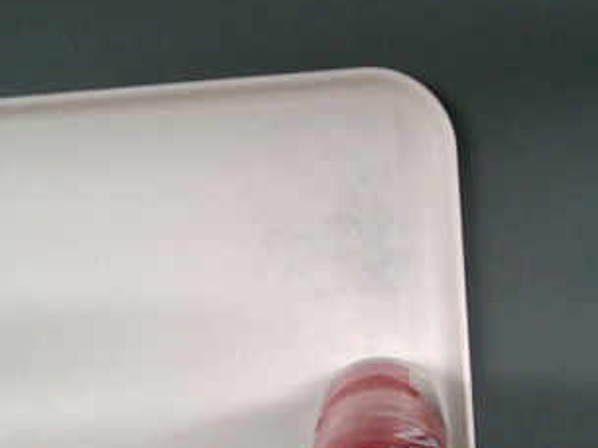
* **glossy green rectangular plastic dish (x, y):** Not in frame
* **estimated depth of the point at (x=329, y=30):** 316 millimetres
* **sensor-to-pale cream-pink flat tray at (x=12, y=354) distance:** 337 millimetres
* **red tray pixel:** No red tray visible
